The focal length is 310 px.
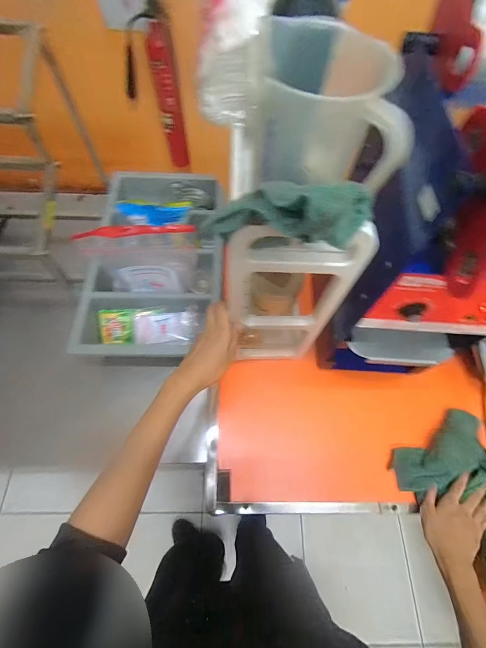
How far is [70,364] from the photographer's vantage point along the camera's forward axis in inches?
30.11

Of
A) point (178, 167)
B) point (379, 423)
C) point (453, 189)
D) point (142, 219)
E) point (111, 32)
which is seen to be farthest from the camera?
point (178, 167)

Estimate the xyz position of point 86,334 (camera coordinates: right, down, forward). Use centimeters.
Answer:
(-31.0, 2.0, 60.6)

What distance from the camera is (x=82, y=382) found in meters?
0.786

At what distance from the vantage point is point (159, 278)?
61.4 centimetres

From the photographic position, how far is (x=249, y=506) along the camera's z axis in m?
0.519

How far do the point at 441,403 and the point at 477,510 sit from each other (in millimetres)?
213

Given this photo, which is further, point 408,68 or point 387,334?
point 387,334

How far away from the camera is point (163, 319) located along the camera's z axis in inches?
25.25

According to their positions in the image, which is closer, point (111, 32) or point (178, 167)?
point (111, 32)

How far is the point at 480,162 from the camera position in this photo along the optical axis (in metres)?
0.251

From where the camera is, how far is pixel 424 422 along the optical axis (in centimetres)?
68.7

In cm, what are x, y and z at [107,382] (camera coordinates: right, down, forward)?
(-37.1, 16.0, 83.9)

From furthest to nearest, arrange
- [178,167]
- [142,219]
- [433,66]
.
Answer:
[178,167]
[142,219]
[433,66]

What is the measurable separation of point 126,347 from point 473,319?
59.8cm

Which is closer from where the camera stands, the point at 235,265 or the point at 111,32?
the point at 235,265

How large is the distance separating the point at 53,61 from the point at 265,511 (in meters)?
0.854

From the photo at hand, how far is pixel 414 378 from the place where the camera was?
68.5 cm

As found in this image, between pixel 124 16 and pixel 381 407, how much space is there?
1756 millimetres

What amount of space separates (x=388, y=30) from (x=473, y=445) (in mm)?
732

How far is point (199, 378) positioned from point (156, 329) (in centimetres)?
28.1

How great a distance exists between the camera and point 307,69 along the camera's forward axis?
29.4 cm

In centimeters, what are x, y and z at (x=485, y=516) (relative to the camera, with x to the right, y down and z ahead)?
(39.5, 31.4, 49.7)
